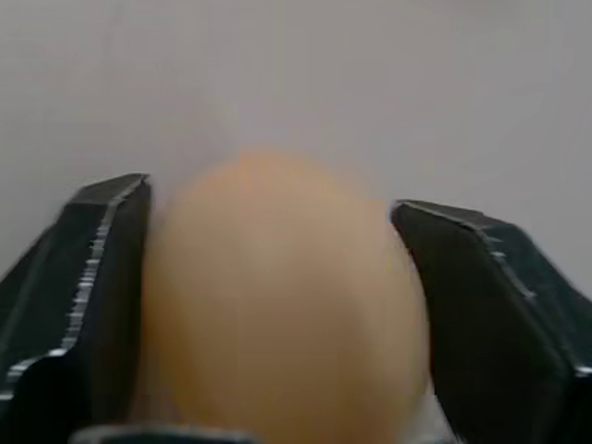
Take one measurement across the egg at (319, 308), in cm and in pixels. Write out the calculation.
Physical size ≈ 3.8 cm
Edge pixels: (145, 332), (422, 295)
Apparent size = √((422 - 145)² + (332 - 295)²) = 279 px
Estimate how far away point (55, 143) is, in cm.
10.3
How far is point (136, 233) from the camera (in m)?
0.089
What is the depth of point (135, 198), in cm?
9.3
